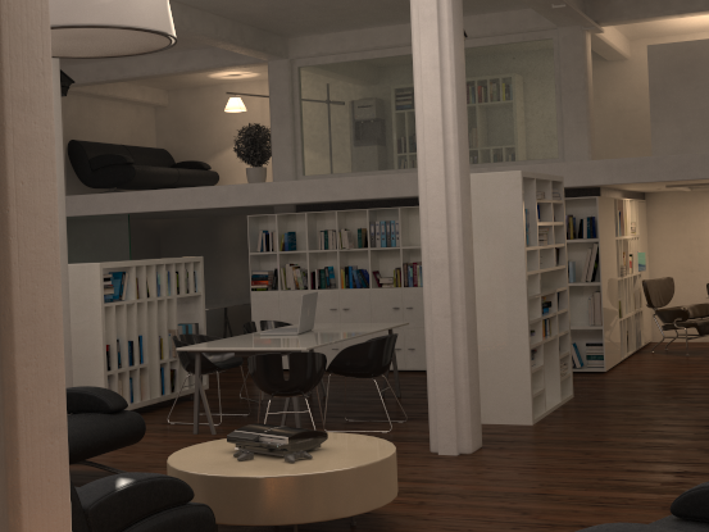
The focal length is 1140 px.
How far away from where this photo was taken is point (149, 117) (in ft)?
77.7

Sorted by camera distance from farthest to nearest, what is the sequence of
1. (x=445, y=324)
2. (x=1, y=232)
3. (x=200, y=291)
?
(x=200, y=291), (x=445, y=324), (x=1, y=232)

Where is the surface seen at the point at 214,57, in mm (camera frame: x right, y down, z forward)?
(-2328, -3480, 18789)

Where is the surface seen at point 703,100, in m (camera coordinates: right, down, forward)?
(5.01, -2.38, 16.35)

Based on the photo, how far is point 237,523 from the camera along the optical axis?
736cm

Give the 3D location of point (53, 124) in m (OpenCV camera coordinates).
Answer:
(-1.36, -0.64, 5.09)

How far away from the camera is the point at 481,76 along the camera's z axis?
56.4ft

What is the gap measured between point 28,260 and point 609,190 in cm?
1313

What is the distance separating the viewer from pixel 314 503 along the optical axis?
24.2 feet

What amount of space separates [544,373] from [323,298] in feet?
18.5

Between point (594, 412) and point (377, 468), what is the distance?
5741mm

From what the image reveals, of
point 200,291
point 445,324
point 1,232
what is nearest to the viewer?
point 1,232

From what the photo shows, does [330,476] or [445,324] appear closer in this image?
[330,476]

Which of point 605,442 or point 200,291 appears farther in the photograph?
point 200,291

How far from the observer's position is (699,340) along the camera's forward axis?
1980cm

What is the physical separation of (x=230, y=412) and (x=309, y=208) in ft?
16.8

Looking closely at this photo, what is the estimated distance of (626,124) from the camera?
66.0 ft

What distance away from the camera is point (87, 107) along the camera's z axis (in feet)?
71.3

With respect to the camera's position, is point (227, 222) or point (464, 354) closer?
point (464, 354)

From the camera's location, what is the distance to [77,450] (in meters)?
9.41

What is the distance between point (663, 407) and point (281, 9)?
7503 millimetres

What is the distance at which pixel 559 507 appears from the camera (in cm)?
854

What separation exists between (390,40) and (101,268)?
259 inches
